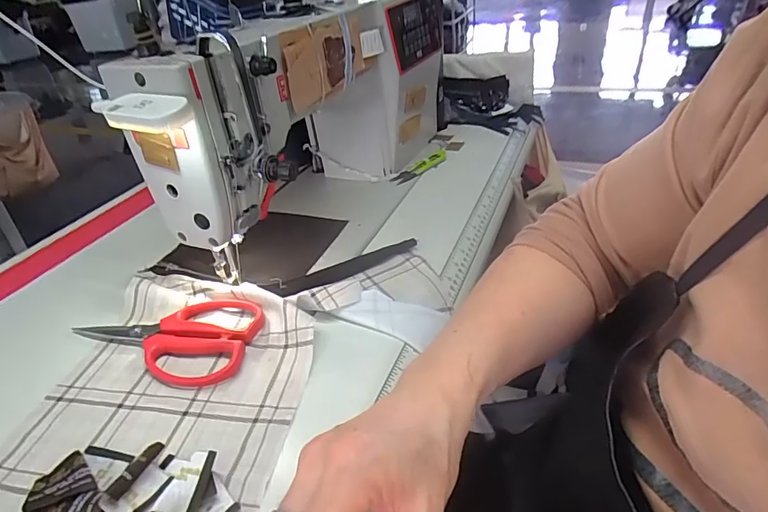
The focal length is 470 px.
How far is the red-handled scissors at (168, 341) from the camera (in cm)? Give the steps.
Edge pixels: (86, 337), (256, 304)
Real size across the view ≈ 15.4 cm
Size in the image = √((256 − 86)² + (337 − 304)²) = 173 px
Depth = focal length × real size ÷ size in the image = 470 × 15.4 ÷ 173 = 41.8 cm
